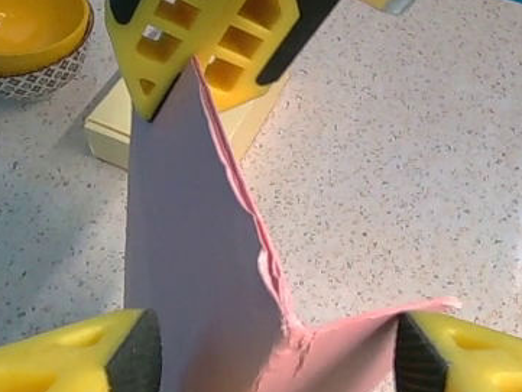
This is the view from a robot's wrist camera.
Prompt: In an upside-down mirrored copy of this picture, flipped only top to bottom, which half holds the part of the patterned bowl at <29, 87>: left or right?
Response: left

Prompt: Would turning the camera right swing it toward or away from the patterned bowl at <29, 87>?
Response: away from

